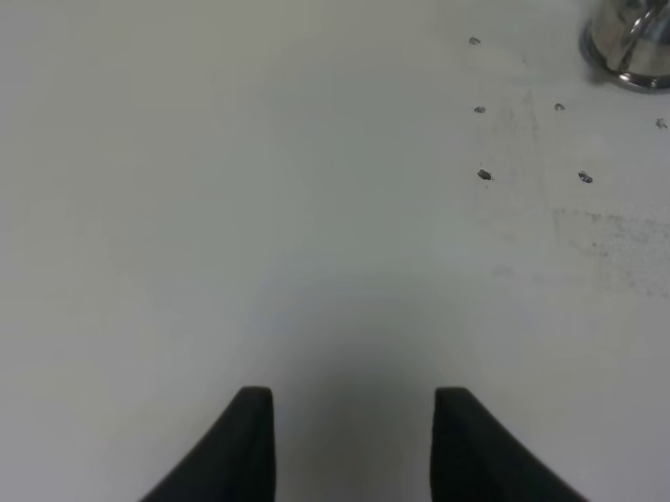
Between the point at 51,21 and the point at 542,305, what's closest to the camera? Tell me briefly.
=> The point at 542,305 is closer to the camera.
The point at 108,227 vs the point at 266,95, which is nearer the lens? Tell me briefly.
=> It's the point at 108,227.
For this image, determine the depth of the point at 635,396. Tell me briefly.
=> Its depth is about 36.8 centimetres.
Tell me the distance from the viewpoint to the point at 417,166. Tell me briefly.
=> That's 46.2 centimetres.
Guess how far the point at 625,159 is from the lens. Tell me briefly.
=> Maybe 47.8 centimetres.
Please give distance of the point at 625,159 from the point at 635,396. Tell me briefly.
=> Best guess: 19.4 centimetres.
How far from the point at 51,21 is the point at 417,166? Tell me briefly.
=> I'd say 32.8 centimetres.
